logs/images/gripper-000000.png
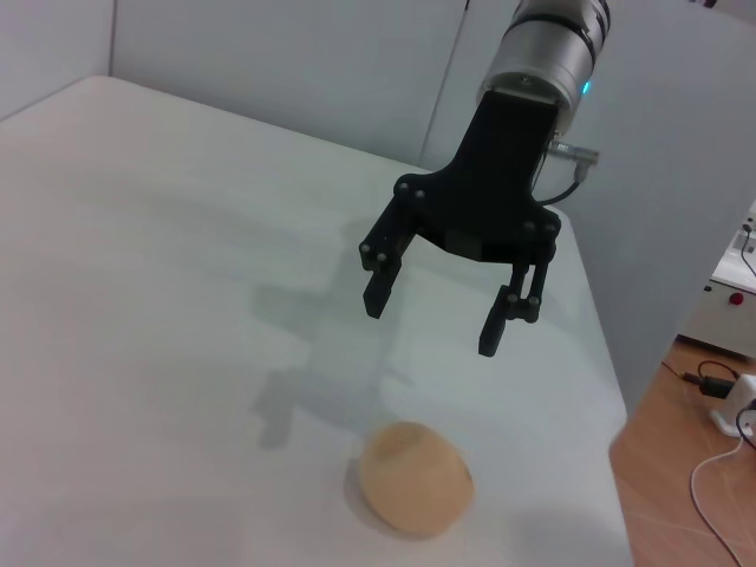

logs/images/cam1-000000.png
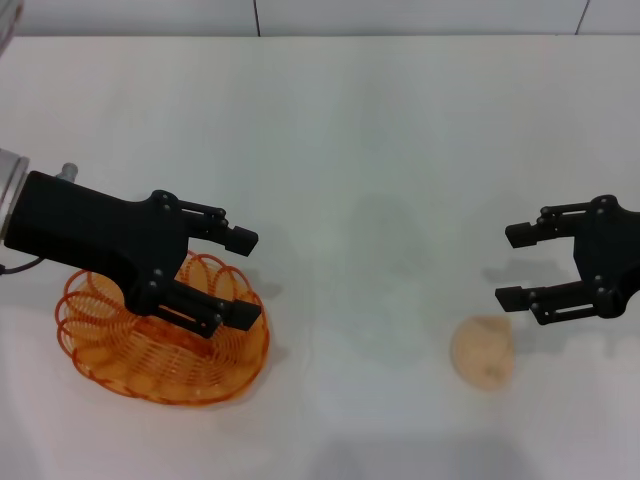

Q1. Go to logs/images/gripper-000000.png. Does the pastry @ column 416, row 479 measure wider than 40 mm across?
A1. Yes

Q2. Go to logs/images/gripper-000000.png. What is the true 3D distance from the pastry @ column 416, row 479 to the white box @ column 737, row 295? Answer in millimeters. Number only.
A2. 1757

